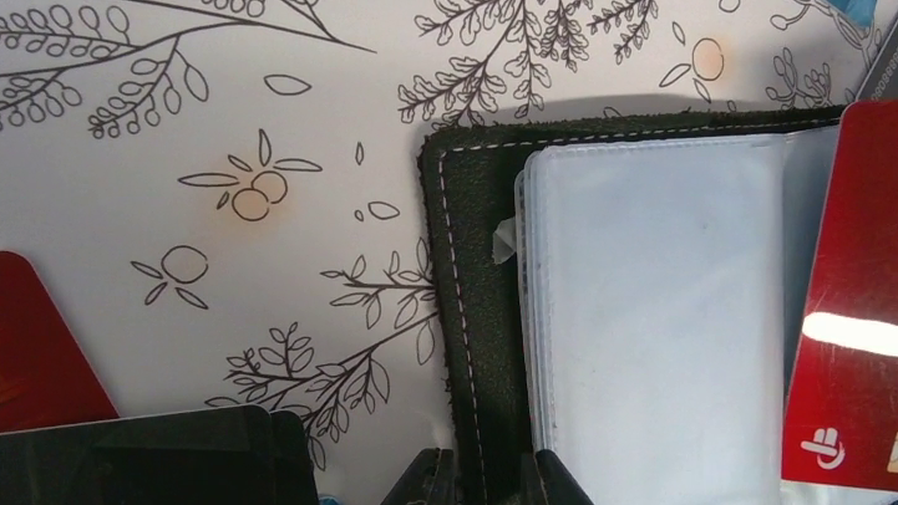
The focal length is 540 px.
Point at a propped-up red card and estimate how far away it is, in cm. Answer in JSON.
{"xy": [24, 384], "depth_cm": 7.1}
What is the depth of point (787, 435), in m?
0.120
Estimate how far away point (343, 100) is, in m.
0.085
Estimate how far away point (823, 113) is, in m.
0.125
